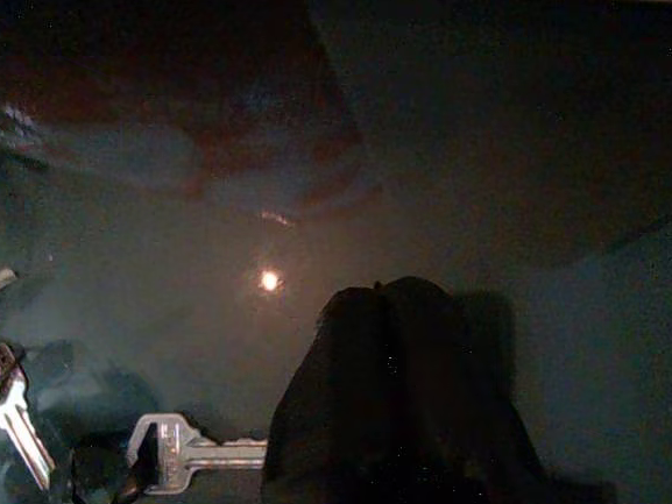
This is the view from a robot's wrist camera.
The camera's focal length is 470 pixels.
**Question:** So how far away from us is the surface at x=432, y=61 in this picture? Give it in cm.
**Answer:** 11.8 centimetres.

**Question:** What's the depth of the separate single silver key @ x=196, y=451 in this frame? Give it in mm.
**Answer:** 120 millimetres.

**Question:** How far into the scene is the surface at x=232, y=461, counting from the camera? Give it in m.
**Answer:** 0.118 metres.

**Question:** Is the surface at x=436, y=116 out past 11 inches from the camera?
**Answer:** No.

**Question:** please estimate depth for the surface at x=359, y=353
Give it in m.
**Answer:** 0.071 metres.

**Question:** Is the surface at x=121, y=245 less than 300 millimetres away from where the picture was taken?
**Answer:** Yes.

